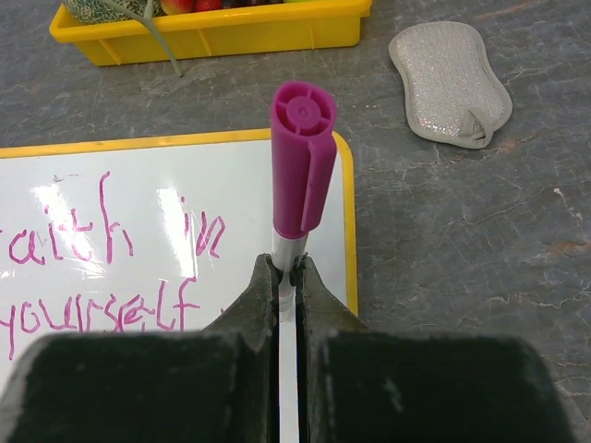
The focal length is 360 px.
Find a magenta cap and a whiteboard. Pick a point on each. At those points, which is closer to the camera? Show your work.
Magenta cap: pixel (302, 110), depth ≈ 6.5 cm
Whiteboard: pixel (136, 239), depth ≈ 21.1 cm
Comparison: 6.5 < 21.1
Answer: magenta cap
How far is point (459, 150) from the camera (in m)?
0.327
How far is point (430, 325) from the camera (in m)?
0.272
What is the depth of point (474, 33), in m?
0.363
